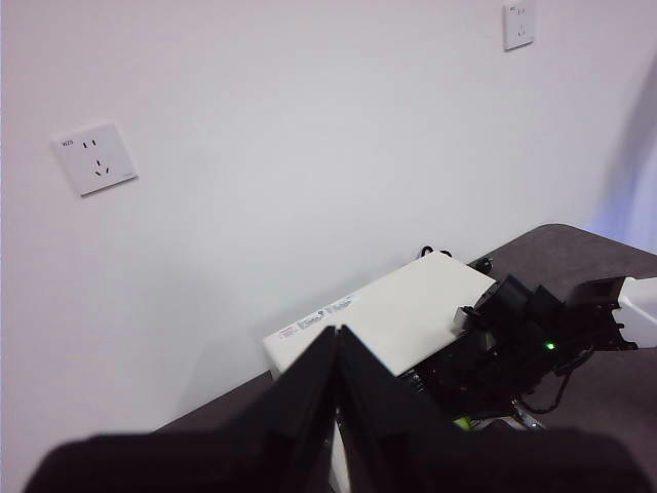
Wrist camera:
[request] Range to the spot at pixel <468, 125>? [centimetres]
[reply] Close to 101.8 cm.
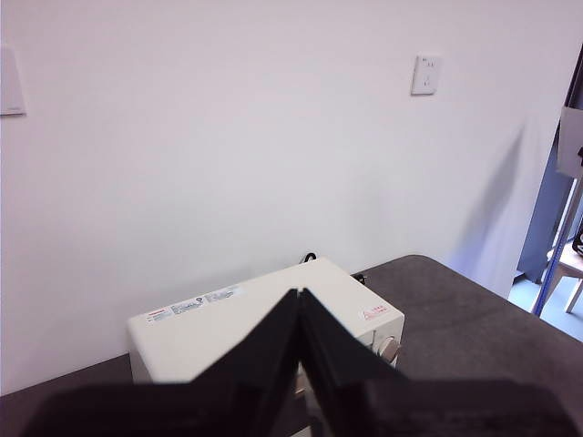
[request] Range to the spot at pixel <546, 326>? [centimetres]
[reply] Close to 95.6 cm.
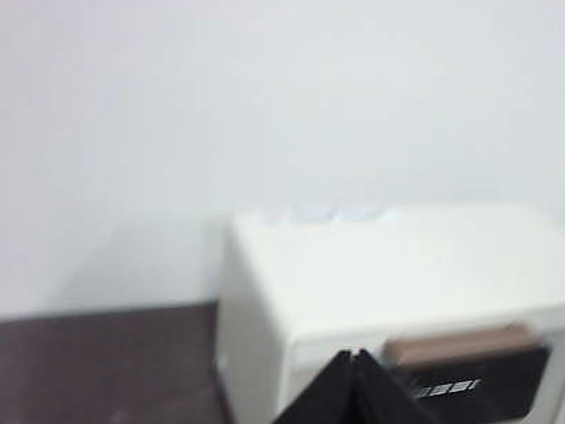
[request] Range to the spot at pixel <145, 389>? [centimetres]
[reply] Close to 69.6 cm.
